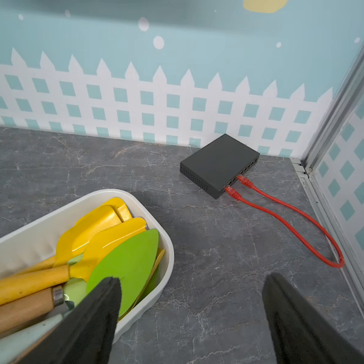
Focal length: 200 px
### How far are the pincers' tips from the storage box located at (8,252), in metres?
0.264 m

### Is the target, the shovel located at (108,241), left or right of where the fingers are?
Left

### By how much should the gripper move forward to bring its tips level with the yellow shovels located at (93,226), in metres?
0.162 m

